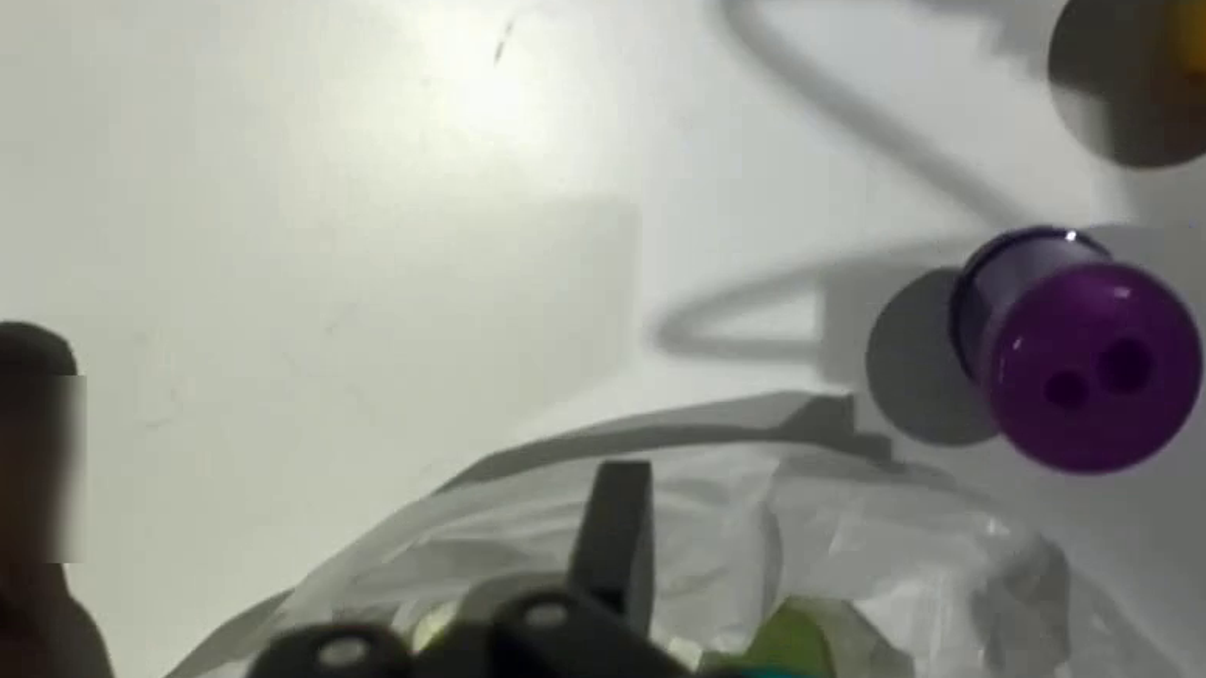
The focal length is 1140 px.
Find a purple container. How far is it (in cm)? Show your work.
Position in the image: (1070, 326)
Endpoints: (1014, 444), (1124, 263)
Apparent size = √((1124 - 1014)² + (444 - 263)²) = 212 px
Real size ≈ 4.4 cm
Distance from the camera = focal length · real size / apparent size = 1140 · 4.4 / 212 = 23.7 cm
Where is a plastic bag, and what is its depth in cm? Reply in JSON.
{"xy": [986, 652], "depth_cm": 27.1}
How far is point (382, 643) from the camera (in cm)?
10.9
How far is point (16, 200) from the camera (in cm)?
29.4
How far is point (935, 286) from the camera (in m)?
0.29
